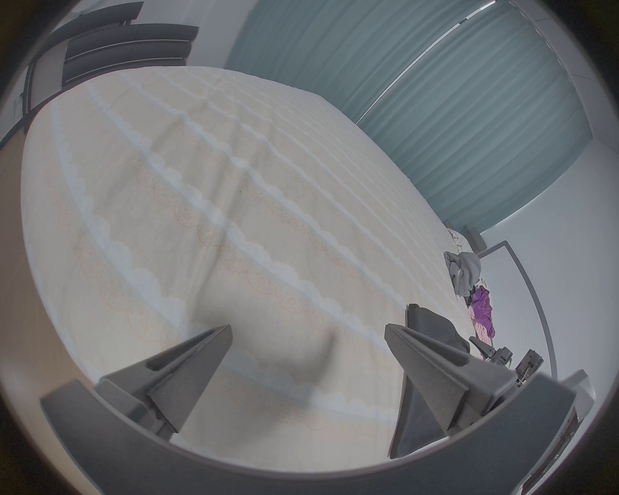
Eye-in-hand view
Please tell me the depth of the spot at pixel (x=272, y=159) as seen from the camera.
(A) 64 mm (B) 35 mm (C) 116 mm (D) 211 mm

(D)

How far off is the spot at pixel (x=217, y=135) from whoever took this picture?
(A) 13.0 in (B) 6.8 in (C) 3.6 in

(B)

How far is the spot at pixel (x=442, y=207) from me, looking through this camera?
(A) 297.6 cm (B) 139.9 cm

(B)

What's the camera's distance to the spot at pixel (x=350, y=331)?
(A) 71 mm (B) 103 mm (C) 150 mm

(C)

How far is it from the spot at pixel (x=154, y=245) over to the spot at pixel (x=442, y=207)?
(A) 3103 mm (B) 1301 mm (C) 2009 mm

(C)

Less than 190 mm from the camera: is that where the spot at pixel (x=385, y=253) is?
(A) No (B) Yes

(A)

